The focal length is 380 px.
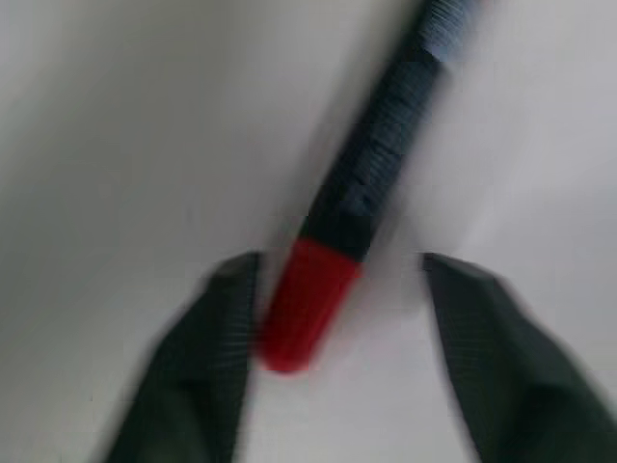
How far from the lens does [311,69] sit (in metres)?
0.101

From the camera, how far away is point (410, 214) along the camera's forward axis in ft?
0.325

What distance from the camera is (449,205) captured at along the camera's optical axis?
0.099 meters

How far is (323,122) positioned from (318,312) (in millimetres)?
50

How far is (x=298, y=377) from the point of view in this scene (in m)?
0.096

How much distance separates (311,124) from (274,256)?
3.6cm

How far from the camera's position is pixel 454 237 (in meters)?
0.099

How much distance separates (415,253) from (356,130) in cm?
3.5

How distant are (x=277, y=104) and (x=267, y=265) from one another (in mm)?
43

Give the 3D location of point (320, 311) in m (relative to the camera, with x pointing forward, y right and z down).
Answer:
(0.096, 0.004, 0.020)

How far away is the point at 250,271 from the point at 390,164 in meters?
0.045

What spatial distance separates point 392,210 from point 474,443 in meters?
0.054

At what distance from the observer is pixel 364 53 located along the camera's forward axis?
10.0cm

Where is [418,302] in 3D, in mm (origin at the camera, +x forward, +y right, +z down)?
(98, 30, 18)

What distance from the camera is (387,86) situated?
9.7cm

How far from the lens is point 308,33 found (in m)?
0.102

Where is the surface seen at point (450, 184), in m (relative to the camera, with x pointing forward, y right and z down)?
(0.099, 0.038, -0.012)

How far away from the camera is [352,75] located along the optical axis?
0.329 feet
